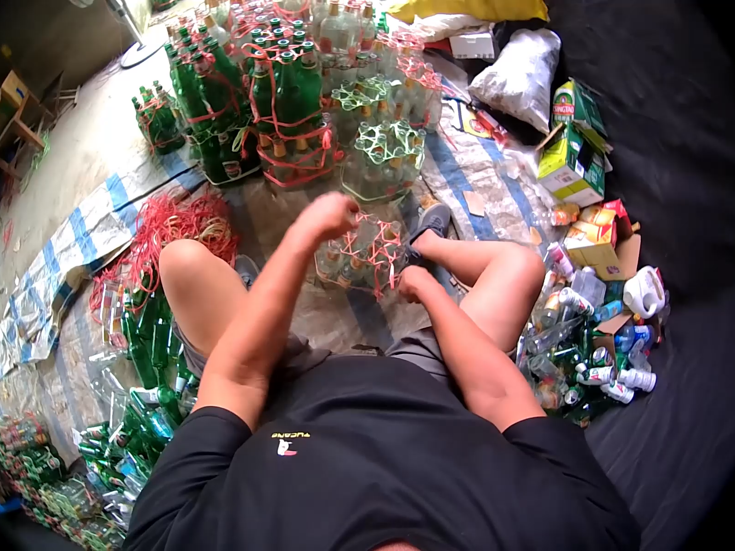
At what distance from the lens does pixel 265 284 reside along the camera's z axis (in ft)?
1.235

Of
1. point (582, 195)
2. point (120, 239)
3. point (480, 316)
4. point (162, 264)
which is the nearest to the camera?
point (162, 264)

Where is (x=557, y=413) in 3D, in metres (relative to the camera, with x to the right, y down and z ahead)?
(0.701, 0.512, 0.771)

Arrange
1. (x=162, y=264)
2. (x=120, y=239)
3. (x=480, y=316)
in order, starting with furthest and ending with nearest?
1. (x=120, y=239)
2. (x=480, y=316)
3. (x=162, y=264)

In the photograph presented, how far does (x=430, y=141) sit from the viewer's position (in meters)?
1.036

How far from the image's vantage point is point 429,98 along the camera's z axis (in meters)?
0.875

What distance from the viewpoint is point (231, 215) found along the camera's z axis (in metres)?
0.901

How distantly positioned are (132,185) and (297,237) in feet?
3.507

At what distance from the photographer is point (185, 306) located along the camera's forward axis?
1.146ft

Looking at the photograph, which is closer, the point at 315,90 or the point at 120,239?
the point at 315,90

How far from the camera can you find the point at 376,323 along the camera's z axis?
0.902 metres

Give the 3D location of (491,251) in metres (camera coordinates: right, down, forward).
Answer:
(0.266, -0.048, 0.561)

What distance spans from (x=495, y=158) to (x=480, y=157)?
0.301 ft

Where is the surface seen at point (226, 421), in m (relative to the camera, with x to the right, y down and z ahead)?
(-0.146, 0.157, 0.243)

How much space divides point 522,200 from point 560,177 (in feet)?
0.680

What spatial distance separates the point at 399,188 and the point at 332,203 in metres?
0.536

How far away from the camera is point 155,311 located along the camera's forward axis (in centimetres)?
75.5

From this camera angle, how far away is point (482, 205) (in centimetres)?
102.7

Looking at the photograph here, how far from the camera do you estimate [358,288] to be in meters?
0.850

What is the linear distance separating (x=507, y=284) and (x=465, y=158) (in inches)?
30.95

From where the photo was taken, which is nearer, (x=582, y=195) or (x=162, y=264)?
(x=162, y=264)

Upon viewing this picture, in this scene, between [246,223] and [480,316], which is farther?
[246,223]

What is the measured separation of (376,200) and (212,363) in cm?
78.7
